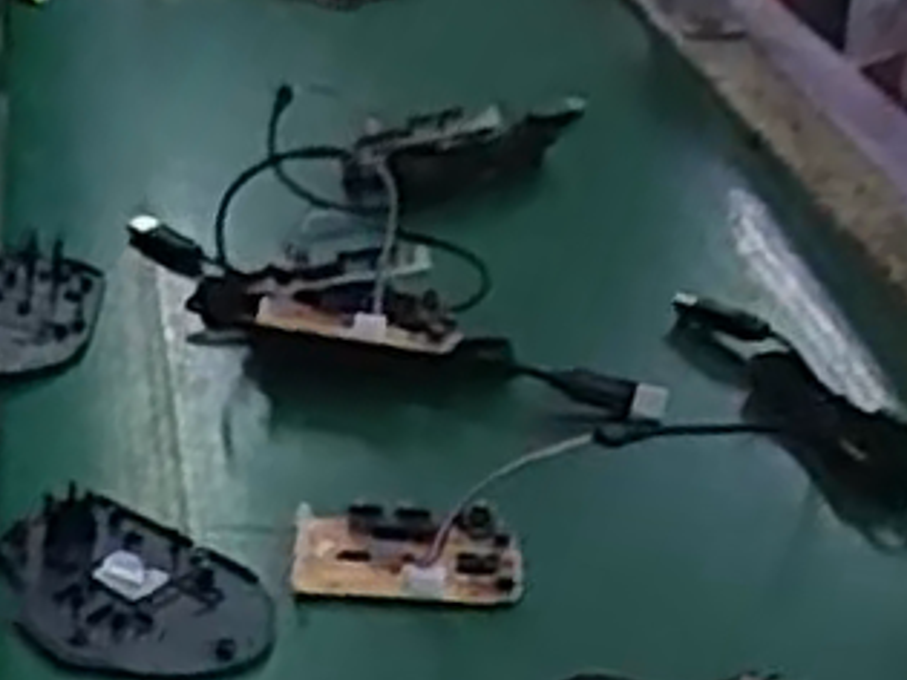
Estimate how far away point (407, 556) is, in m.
0.629
